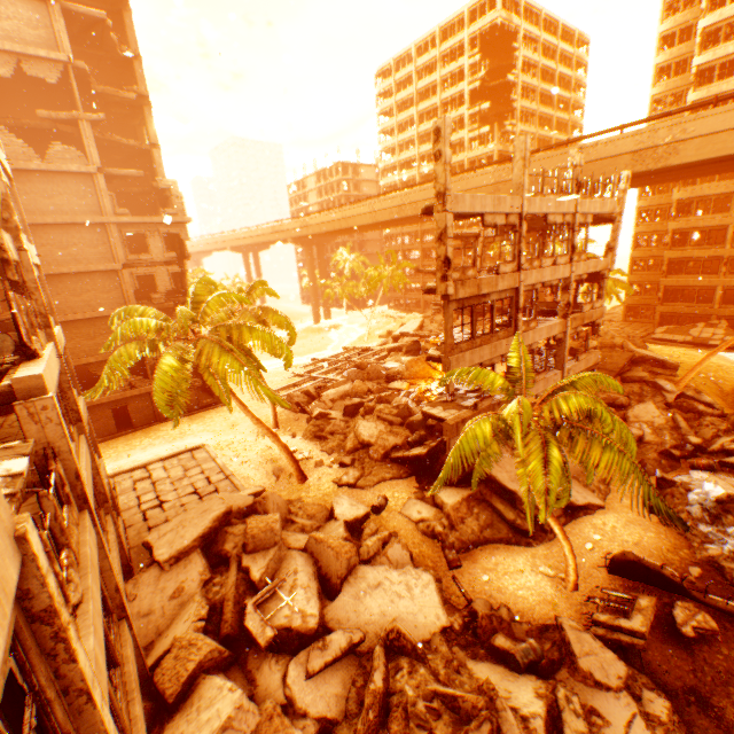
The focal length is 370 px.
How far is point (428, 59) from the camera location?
55.8m

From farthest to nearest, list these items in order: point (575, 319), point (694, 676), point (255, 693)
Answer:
point (575, 319)
point (694, 676)
point (255, 693)

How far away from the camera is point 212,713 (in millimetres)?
7605

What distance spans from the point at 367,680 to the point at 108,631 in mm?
6307

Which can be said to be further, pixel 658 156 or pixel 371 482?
pixel 658 156

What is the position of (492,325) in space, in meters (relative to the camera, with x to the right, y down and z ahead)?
(5.71, -1.90, 16.69)

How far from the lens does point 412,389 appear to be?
27.5 metres

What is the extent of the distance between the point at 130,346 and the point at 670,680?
2183 cm

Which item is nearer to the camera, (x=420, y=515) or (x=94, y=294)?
(x=420, y=515)

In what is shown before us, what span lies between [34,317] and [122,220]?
64.2 ft

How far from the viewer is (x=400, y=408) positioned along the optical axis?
23.3 meters

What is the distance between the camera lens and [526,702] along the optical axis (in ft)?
28.3

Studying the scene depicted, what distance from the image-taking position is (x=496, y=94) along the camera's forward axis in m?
55.9

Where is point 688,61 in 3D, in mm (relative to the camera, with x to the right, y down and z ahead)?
(34734, -33000, 39625)

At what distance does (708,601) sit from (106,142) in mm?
42441

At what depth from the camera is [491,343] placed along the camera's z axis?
1672cm

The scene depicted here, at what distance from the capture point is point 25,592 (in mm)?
3373

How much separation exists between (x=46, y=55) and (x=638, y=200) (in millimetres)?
58211

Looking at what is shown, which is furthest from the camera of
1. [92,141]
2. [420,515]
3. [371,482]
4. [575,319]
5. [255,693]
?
[92,141]

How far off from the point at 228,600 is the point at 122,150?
1361 inches

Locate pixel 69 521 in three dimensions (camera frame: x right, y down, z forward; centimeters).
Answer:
(-544, 282, 671)

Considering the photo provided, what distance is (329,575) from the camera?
12117 millimetres

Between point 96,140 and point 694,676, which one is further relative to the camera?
point 96,140
